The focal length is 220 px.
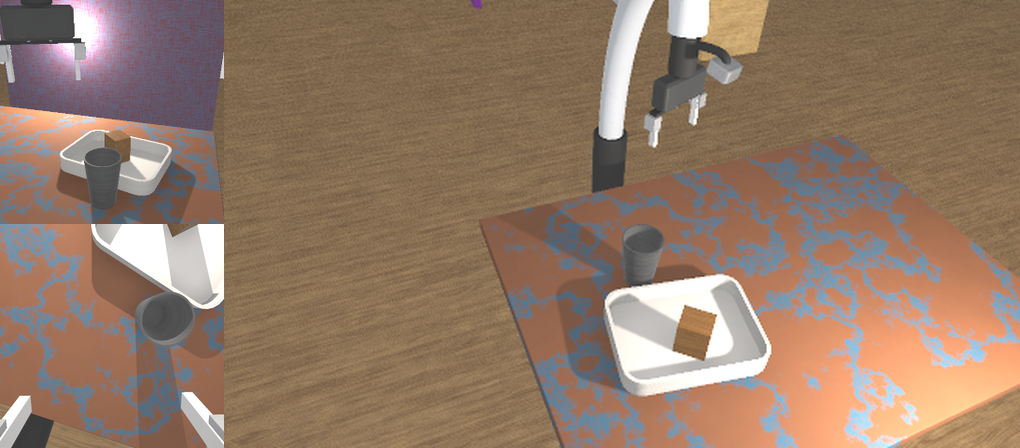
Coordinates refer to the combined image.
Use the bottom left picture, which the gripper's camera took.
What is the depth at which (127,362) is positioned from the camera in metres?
0.446

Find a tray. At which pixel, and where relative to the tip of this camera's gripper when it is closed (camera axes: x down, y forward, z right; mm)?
[182,256], offset (-193, 261, 134)

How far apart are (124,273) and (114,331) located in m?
0.112

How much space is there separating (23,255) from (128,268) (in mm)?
195

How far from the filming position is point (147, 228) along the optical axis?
0.400 metres

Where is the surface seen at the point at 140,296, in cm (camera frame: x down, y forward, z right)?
(-7.5, 42.4, 5.4)

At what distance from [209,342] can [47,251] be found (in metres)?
0.358

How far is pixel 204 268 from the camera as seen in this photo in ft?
1.377

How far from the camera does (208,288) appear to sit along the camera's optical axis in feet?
1.402

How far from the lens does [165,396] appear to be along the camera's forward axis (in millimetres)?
465

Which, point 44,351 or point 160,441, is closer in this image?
point 44,351

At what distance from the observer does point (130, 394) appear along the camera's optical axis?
1.505 ft

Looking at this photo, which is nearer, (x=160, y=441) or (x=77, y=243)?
(x=77, y=243)

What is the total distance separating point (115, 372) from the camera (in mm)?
448

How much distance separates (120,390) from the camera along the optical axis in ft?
1.495

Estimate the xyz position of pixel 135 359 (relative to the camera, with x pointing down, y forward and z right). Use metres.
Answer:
(0.048, 0.446, 0.048)

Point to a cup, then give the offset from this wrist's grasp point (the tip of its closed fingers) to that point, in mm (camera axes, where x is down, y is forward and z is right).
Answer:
[165, 318], offset (-77, 259, 104)

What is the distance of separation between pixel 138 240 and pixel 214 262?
0.488 ft
